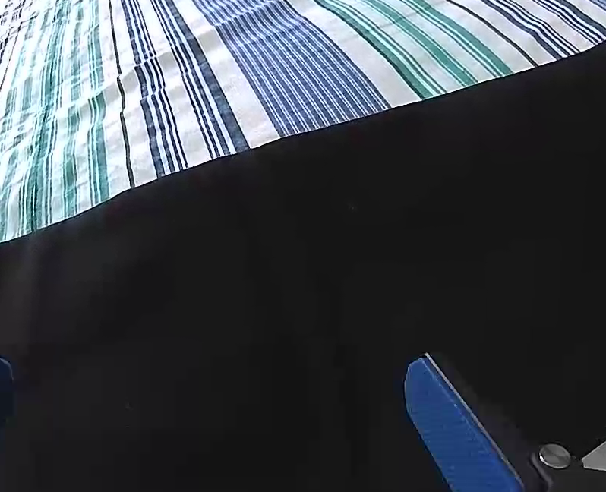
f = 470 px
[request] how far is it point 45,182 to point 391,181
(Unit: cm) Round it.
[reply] About 19 cm apart.
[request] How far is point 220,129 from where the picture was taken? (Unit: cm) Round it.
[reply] Its depth is about 22 cm.
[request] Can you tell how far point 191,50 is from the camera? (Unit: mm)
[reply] It's about 281 mm away.
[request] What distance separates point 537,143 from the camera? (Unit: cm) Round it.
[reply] Approximately 16 cm.
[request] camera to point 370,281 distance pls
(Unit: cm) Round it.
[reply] Approximately 15 cm.
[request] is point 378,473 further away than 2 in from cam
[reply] Yes.
